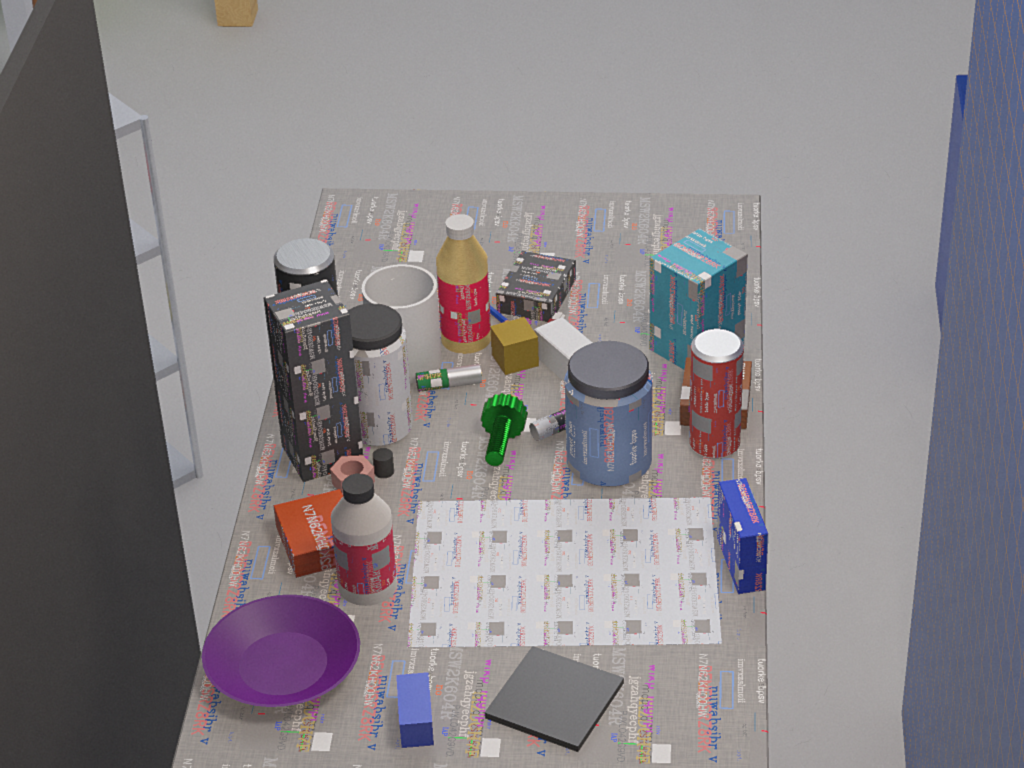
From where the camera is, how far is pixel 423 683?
2.071 m

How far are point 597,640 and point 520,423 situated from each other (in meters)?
0.309

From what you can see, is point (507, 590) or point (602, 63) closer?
point (507, 590)

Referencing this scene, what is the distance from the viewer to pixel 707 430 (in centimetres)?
232.8

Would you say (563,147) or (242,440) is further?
(563,147)

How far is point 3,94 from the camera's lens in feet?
7.701

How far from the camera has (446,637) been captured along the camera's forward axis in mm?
2160

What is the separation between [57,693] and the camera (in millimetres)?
2574

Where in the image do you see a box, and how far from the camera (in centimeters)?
(308,532), 224.0 centimeters

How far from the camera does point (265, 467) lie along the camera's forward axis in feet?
7.769

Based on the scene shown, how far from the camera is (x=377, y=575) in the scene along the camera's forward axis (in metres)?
2.178

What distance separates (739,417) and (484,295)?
1.075 feet

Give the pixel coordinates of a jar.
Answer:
[608,413]

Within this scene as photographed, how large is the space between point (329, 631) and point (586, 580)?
10.12 inches

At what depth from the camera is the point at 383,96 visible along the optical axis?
4.695 metres

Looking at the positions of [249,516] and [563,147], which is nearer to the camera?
[249,516]

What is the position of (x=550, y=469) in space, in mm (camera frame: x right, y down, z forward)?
(40, 89, 2350)

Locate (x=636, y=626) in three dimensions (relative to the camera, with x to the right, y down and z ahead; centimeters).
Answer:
(11.9, 23.1, 216.3)

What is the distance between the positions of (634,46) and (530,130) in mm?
395
